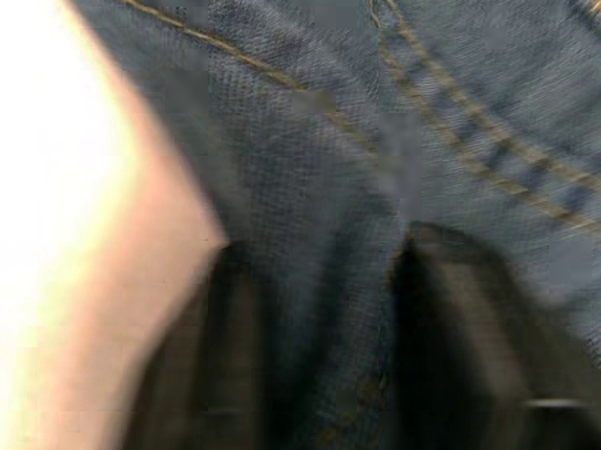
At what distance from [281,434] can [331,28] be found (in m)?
0.07

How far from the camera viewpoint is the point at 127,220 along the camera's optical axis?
0.10m

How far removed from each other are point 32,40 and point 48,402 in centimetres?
6.9

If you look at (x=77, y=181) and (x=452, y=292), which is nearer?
(x=452, y=292)

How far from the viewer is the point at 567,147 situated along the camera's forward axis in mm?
96

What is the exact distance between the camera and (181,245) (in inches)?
3.65

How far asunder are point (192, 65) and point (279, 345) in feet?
0.15

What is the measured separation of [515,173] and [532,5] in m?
0.03

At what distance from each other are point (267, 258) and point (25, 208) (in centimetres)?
5.0

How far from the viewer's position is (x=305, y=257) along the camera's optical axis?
80 mm

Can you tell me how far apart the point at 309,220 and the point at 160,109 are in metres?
0.03

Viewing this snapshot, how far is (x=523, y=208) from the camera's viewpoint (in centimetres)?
9.4

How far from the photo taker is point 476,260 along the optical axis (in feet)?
0.24

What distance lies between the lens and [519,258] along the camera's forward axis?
0.09m

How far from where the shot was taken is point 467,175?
0.09 m

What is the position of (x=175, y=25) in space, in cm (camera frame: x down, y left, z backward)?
(-3.2, 2.0, -8.3)

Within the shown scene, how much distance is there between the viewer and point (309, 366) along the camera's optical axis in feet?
0.26

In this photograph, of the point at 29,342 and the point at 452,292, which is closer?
the point at 452,292

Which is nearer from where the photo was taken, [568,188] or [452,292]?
[452,292]

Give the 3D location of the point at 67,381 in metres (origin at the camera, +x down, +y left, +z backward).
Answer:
(0.028, 0.041, -0.091)

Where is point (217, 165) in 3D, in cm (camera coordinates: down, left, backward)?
(-1.0, 1.3, -8.4)
